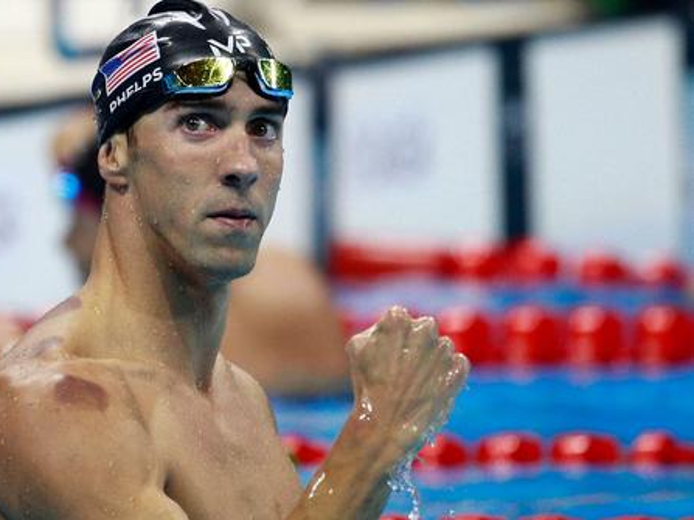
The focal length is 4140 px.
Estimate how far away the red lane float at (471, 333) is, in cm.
1693.7
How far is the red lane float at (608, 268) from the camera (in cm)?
1953.1
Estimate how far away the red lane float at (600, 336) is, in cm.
1679.7
